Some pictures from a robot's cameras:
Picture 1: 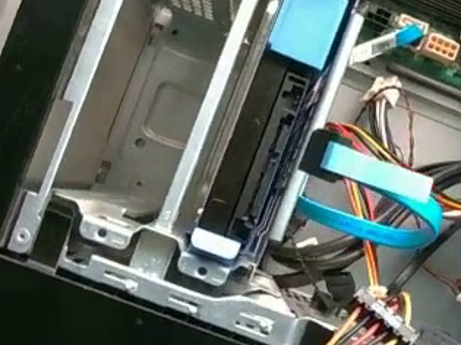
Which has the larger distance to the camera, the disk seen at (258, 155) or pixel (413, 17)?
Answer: Pixel (413, 17).
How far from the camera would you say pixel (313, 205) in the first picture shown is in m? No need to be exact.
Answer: 0.25 meters.
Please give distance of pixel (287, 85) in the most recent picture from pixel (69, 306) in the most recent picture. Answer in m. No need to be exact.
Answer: 0.10 meters.
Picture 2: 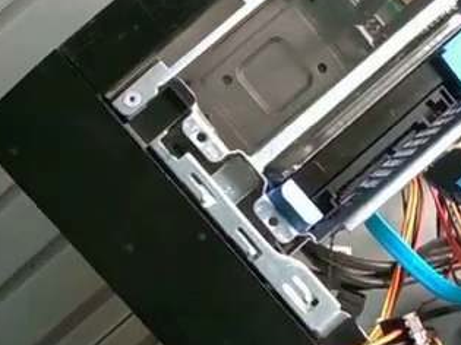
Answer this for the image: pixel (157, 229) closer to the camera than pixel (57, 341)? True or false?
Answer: True.
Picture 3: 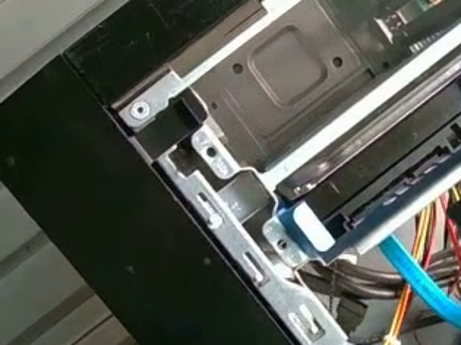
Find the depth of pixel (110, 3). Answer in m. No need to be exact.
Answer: 0.34 meters.
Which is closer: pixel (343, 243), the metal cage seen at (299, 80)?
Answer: Pixel (343, 243).
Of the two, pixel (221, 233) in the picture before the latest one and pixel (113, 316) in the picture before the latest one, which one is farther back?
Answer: Pixel (113, 316) in the picture before the latest one.
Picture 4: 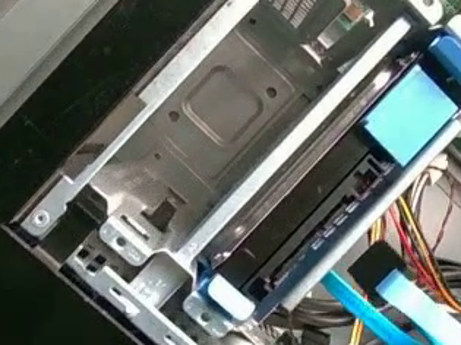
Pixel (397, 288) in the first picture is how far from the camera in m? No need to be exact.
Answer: 0.34 meters.
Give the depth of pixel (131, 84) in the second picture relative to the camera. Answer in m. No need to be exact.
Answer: 0.18 meters.
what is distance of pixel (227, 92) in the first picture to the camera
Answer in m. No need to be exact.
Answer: 0.21 meters.
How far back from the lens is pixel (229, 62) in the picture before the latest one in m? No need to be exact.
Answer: 0.33 meters.
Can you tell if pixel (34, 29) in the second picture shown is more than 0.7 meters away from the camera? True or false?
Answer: False.
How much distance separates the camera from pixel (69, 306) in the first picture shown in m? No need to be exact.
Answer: 0.18 meters.
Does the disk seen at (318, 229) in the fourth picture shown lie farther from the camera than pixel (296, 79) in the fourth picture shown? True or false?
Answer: False.
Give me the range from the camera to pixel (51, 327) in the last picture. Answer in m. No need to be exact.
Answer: 0.17 meters.
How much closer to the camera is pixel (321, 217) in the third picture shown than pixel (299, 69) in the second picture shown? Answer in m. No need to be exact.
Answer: 0.17 meters.
